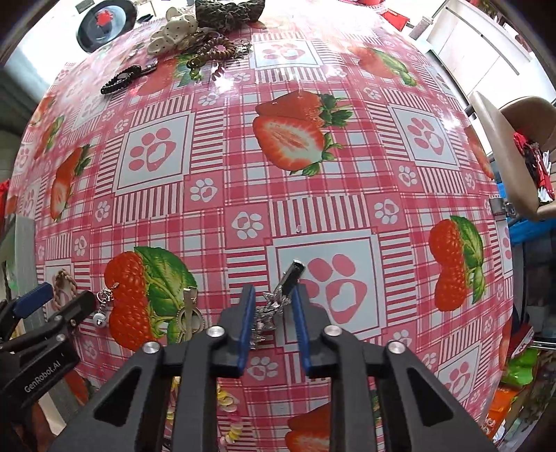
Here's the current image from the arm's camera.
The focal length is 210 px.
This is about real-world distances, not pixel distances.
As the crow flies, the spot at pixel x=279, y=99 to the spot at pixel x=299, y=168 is 7 centimeters.
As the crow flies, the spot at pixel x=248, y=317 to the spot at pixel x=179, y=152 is 13 centimeters.
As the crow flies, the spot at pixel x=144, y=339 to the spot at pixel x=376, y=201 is 20 centimeters.
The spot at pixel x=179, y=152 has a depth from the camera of 15 centimeters.
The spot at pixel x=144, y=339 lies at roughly 12 centimeters from the camera.
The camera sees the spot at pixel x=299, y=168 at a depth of 14 centimeters.
